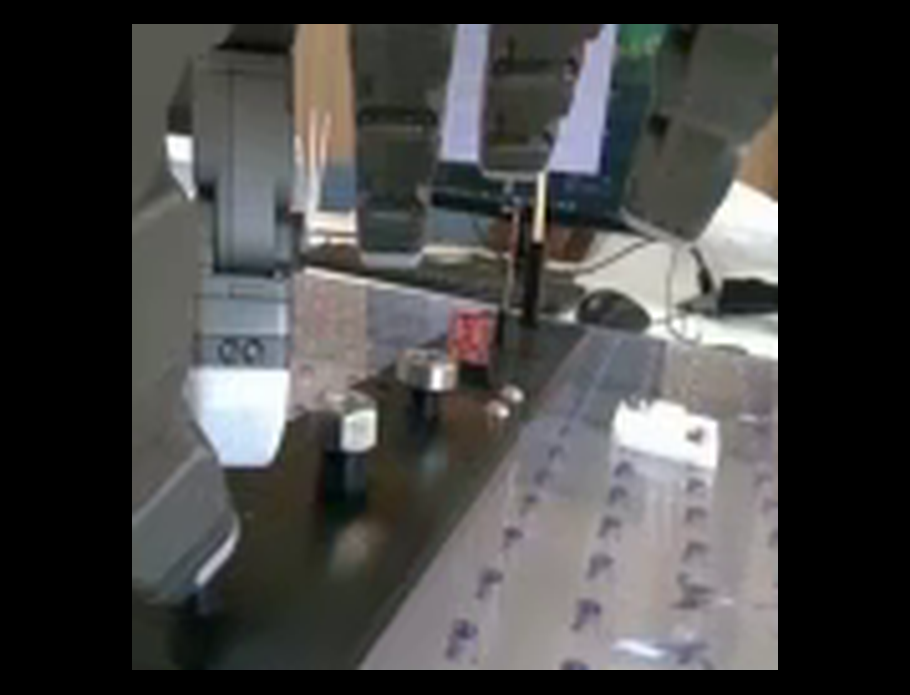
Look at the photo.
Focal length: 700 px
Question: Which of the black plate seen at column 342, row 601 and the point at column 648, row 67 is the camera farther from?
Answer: the point at column 648, row 67

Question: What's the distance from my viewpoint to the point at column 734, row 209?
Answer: ~43.7 in

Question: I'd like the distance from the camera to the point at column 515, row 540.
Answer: ~7.8 in

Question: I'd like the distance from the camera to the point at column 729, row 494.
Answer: ~9.9 in

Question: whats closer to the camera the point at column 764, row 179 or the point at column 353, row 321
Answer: the point at column 353, row 321

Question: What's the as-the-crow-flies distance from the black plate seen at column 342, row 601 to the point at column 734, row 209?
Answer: ~42.4 in

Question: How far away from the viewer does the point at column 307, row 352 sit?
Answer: ~14.0 in

